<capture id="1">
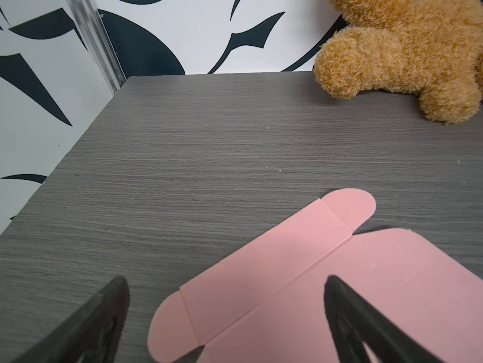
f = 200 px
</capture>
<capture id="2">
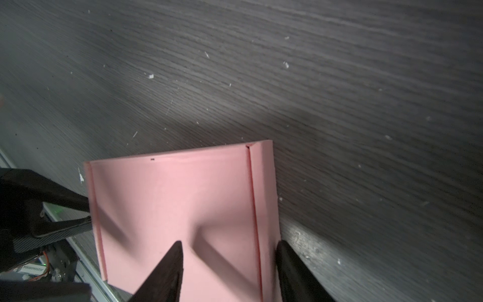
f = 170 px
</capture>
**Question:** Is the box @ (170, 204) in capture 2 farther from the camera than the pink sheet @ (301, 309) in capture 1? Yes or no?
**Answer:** no

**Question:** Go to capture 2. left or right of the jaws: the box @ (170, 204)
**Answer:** left

